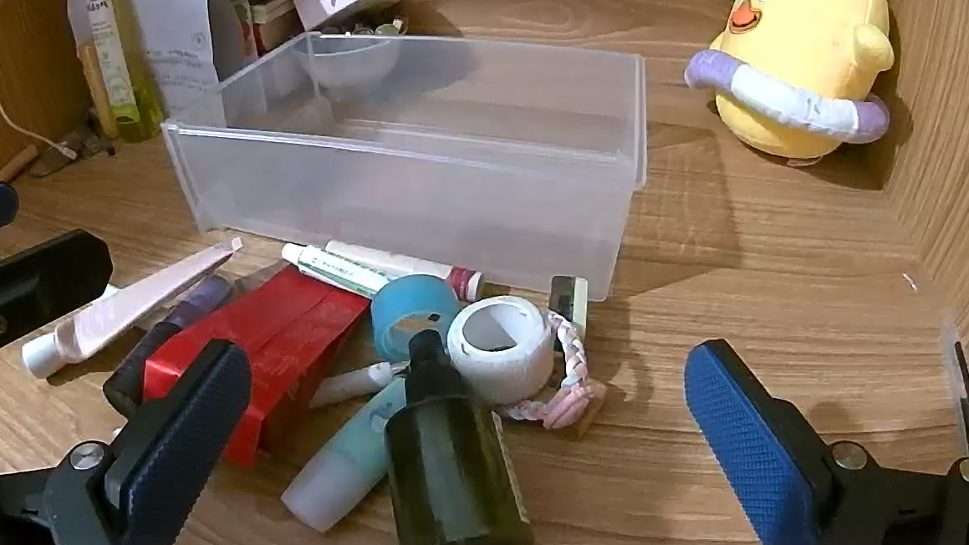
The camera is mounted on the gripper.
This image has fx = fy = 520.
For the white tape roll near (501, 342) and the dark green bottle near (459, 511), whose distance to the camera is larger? The white tape roll.
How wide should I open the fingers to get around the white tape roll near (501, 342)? About 1.5 inches.
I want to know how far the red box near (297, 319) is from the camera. About 8.3 inches.
